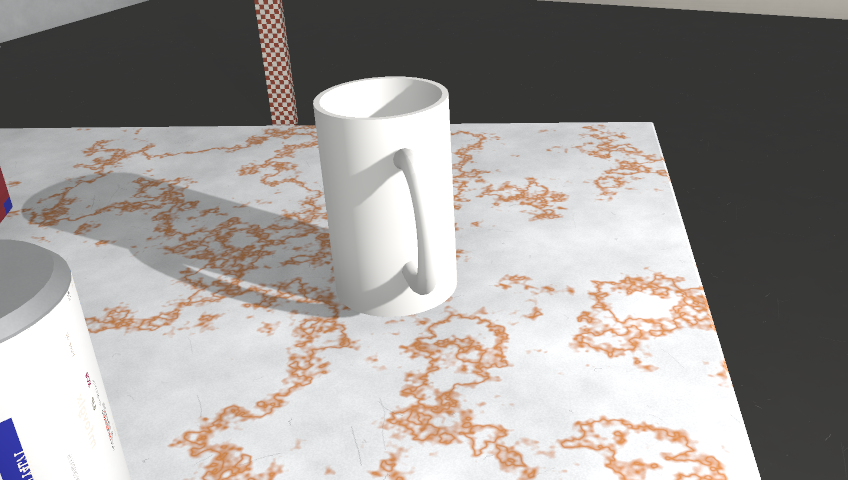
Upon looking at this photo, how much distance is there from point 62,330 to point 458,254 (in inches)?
10.41

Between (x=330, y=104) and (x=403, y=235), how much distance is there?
78 mm

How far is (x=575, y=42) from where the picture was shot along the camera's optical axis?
319.2 cm

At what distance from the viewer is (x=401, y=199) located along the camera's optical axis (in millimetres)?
406

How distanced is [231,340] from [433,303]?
0.103 meters

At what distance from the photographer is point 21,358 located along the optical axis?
0.247 metres

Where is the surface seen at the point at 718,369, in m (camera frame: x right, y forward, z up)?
(0.132, 0.382, -0.058)

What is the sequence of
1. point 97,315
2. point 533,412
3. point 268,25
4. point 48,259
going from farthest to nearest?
point 268,25, point 97,315, point 533,412, point 48,259

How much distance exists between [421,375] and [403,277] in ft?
0.185

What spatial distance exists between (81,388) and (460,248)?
0.263m

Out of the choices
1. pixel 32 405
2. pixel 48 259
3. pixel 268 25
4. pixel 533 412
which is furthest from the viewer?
pixel 268 25

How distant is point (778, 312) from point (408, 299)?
1270 millimetres

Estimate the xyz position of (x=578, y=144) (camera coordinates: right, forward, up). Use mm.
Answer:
(114, 629, 70)

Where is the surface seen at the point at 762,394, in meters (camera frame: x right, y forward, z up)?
(0.526, 1.327, -0.240)

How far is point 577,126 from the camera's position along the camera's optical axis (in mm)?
662

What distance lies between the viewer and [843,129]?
227.3cm

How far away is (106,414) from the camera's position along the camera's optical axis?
29.1 cm

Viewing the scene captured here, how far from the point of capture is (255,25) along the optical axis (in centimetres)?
374.2

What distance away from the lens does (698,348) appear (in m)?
0.397

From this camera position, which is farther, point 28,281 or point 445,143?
point 445,143

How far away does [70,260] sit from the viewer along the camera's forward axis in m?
0.512

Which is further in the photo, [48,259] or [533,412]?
[533,412]

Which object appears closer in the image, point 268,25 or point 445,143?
point 445,143
